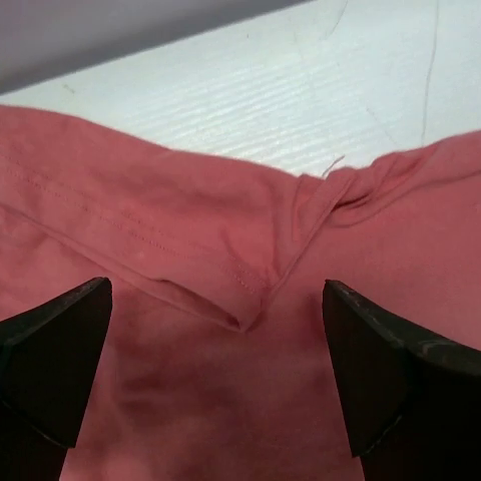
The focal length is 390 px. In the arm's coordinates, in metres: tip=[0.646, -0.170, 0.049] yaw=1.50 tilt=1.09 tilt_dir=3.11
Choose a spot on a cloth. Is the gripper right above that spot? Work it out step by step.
Cloth: pixel (217, 250)
Going straight down, the gripper lands at: (222, 294)
Error right in the picture ≈ -0.002 m
Error up in the picture ≈ 0.021 m
Picture right, in the arm's axes = (cos(yaw), sin(yaw)) = (cos(1.50), sin(1.50)) = (0.071, 0.997)
Picture up, in the arm's axes = (-sin(yaw), cos(yaw)) = (-0.997, 0.071)
Move = error right × picture right + error up × picture up = -0.002 × (0.071, 0.997) + 0.021 × (-0.997, 0.071) = (-0.021, -0.001) m
New position = tip + move = (0.646, -0.170) + (-0.021, -0.001) = (0.625, -0.171) m
Length of the move = √((-0.021)² + (-0.001)²) = 0.021 m
Lined up (within 0.02 m)? 0.021 ≥ 0.02, so no
